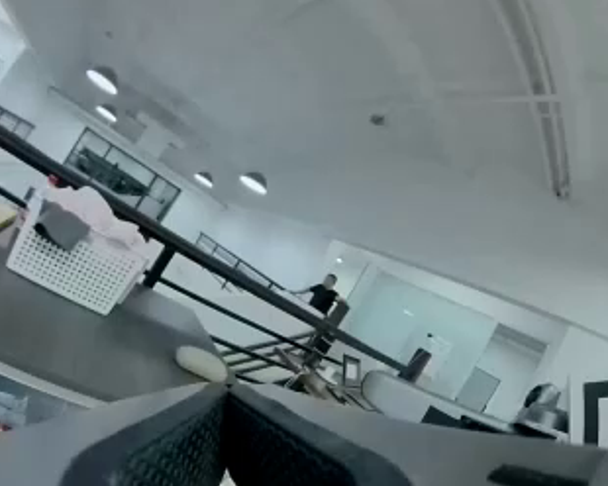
**Question:** What's the camera's distance to pixel (308, 34)?
**Answer:** The depth at pixel (308, 34) is 2.98 meters.

**Question:** Tell me how far into the scene the basket sits, measured from the camera.
**Answer:** The basket has a depth from the camera of 0.60 meters.

